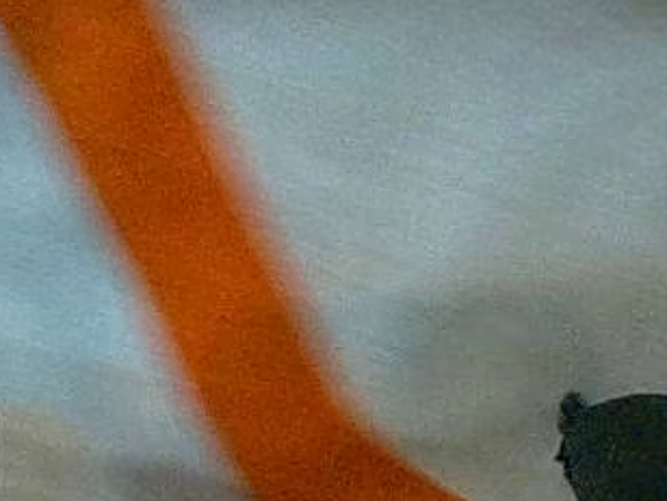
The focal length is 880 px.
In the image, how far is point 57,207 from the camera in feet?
0.356

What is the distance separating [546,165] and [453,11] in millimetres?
20

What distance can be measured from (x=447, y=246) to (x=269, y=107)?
26 millimetres

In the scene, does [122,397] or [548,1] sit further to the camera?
[122,397]

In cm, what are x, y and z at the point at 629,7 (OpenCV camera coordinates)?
(2.9, -2.4, 9.6)

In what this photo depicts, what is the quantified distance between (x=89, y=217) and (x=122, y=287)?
0.010 metres

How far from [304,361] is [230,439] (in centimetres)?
1.8

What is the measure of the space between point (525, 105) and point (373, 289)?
0.089 feet

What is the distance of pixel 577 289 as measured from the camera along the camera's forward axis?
10.8 centimetres

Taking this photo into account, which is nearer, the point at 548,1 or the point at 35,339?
the point at 548,1

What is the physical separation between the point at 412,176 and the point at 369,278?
1.4 cm

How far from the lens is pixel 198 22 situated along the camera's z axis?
0.318ft

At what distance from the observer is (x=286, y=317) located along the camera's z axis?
0.112 metres

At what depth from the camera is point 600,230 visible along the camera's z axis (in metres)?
0.105

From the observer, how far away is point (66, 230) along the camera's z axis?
0.110 metres

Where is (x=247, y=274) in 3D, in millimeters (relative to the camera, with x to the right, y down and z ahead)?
(-11, 3, 111)

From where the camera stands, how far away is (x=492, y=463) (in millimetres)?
124

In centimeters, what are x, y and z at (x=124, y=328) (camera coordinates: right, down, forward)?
(-2.8, 1.1, 11.6)

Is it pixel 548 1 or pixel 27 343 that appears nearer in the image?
pixel 548 1

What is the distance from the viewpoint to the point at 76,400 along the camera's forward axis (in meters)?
0.123

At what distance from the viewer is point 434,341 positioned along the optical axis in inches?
4.35
